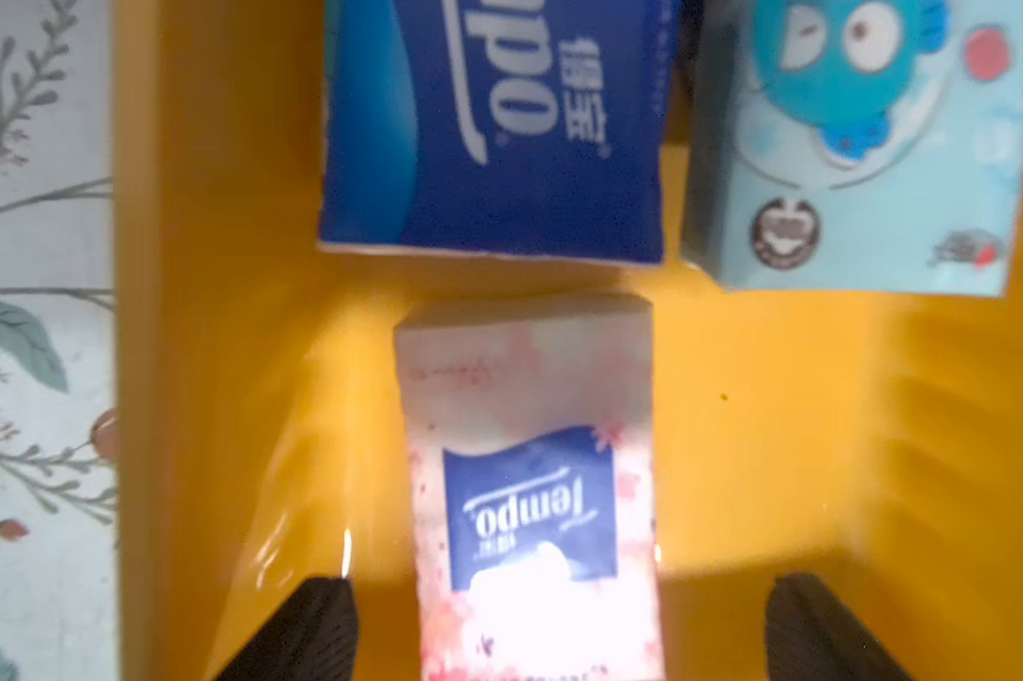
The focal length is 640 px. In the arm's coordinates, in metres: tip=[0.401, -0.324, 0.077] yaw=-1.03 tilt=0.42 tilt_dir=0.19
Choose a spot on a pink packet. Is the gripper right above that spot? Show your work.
Pink packet: at (523, 380)
Spot straight below the gripper: (529, 518)
Gap right in the image: about -0.001 m
Gap up in the image: about 0.026 m
Image right, in the arm's axes = (cos(yaw), sin(yaw)) = (cos(-1.03), sin(-1.03)) = (0.515, -0.857)
Image up, in the arm's axes = (-sin(yaw), cos(yaw)) = (0.857, 0.515)
Move = gap right * image right + gap up * image up = -0.001 * (0.515, -0.857) + 0.026 * (0.857, 0.515) = (0.022, 0.014) m
New position = tip + move = (0.401, -0.324) + (0.022, 0.014) = (0.423, -0.310) m
Length of the move = sqrt(0.022^2 + 0.014^2) = 0.026 m
Lined up (within 0.02 m)? 0.026 >= 0.02, so no
